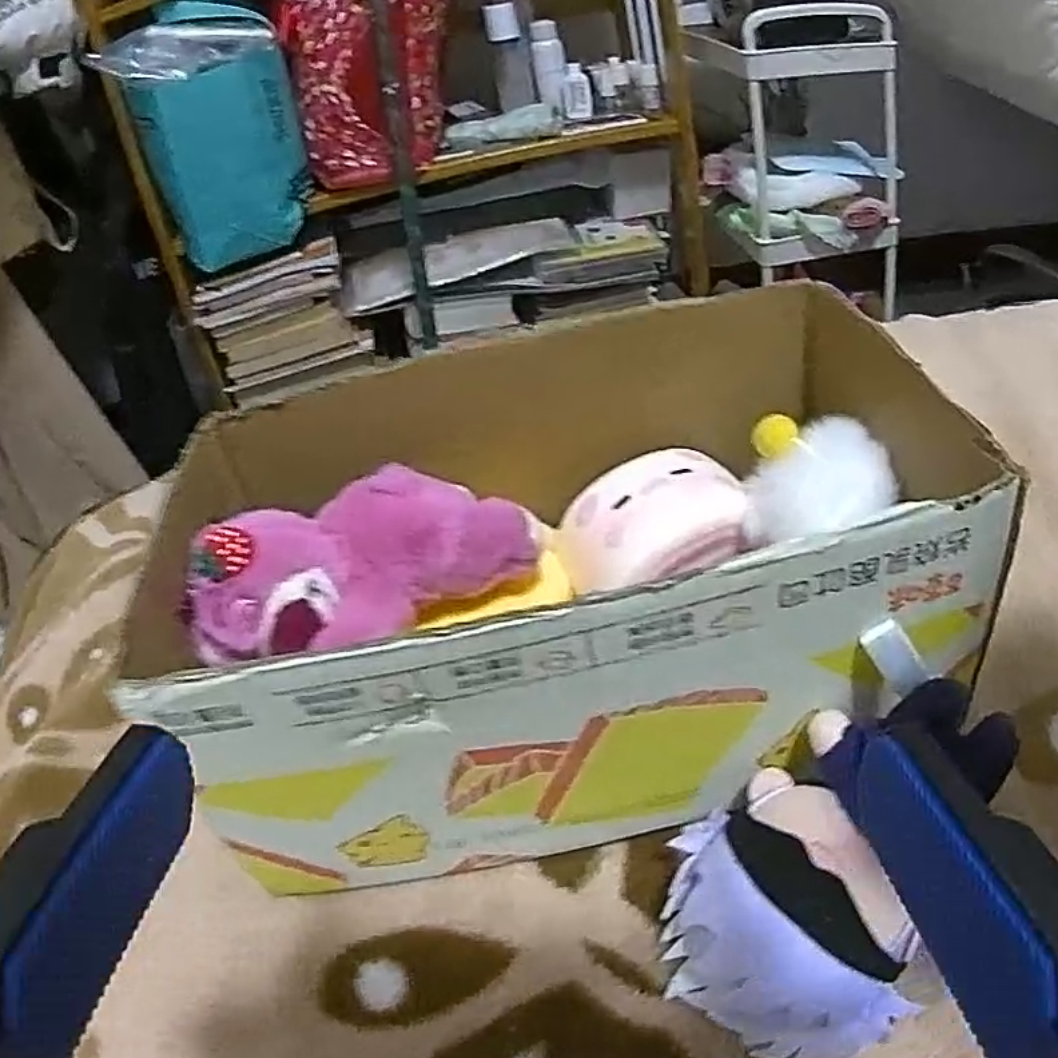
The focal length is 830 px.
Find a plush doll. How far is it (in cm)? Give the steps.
Location: (401, 541)
Endpoints: (183, 618), (520, 508)
Size in the image = √((520 − 183)² + (618 − 508)²) = 354 px
Physical size ≈ 11.5 cm
Distance from the camera = focal length × physical size / size in the image = 830 × 11.5 / 354 = 27.0 cm
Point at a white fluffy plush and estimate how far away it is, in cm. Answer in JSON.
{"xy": [831, 481], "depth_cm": 26.4}
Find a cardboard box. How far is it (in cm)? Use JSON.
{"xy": [587, 723], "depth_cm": 20.4}
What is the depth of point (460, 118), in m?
1.036
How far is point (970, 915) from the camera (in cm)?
7.2
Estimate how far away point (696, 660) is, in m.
0.197
